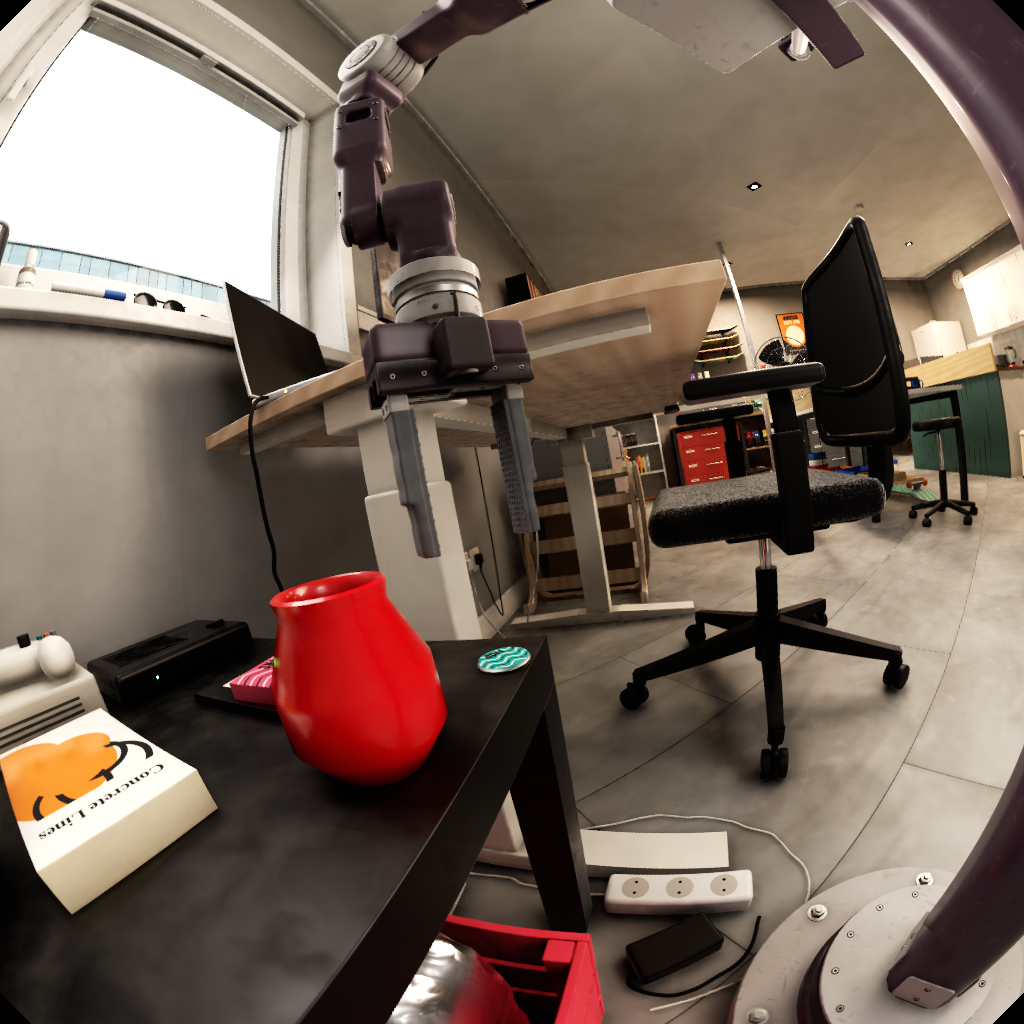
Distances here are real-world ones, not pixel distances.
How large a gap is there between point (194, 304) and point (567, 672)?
54.18 inches

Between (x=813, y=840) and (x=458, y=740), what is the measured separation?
2.035ft

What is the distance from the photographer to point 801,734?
0.63m

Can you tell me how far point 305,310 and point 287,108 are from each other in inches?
32.40

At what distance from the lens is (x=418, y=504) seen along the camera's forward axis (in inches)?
10.40

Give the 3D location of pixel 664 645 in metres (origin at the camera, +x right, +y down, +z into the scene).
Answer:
(0.480, 0.420, 1.228)

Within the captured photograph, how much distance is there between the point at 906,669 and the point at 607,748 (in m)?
0.71

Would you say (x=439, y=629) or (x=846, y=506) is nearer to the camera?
(x=439, y=629)

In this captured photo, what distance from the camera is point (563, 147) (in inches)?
80.26

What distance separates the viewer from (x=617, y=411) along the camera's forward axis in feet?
4.01

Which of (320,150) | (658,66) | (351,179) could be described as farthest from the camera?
(658,66)

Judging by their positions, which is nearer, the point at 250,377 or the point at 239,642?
the point at 239,642

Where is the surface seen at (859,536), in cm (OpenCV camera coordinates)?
(184.2, 13.0, 171.3)

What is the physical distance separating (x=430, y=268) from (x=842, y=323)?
3.211 ft

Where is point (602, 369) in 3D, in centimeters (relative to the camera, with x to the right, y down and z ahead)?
(14.2, -22.4, 63.0)

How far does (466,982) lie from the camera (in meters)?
0.15

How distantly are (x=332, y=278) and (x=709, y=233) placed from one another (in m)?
3.98

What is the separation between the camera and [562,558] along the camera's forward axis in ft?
6.68

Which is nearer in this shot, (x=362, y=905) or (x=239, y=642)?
(x=362, y=905)

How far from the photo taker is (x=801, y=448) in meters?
0.53

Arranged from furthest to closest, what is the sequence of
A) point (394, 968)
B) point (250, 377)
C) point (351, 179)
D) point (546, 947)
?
point (250, 377) > point (351, 179) > point (546, 947) > point (394, 968)

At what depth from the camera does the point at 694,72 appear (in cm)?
127.5

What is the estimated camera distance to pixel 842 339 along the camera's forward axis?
72.2cm
